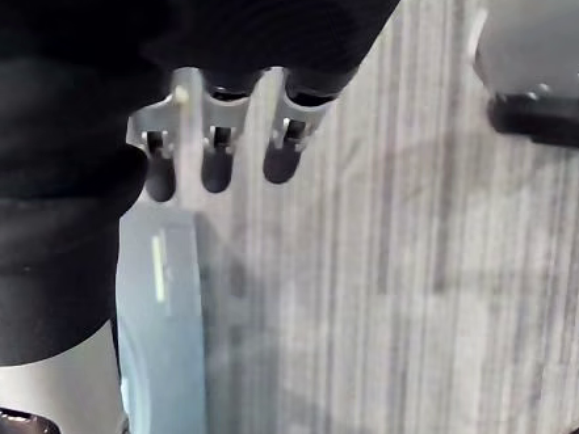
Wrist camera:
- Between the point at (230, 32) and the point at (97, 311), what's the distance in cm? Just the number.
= 5.4
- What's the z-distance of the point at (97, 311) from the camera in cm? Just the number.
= 6.9
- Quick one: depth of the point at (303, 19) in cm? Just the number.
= 6.9
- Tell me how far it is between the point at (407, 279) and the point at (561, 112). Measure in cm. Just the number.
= 26.5
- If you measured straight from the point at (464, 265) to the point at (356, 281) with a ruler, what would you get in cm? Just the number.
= 14.3
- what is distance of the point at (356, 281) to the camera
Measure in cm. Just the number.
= 61.2
